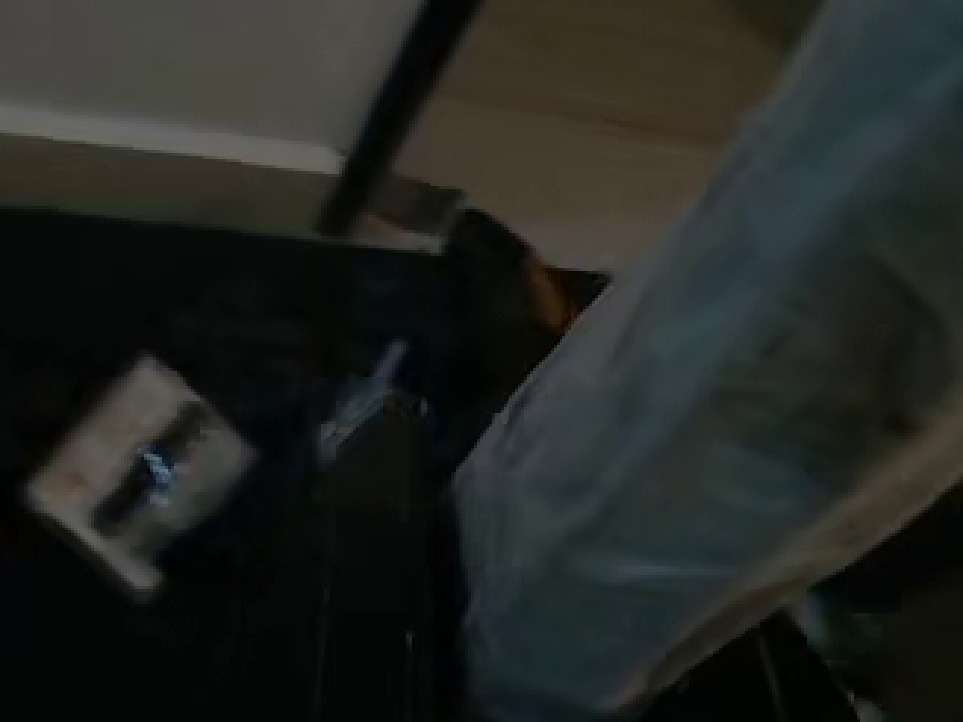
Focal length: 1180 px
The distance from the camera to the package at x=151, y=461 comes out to 63 cm.
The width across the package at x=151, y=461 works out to 10 cm.
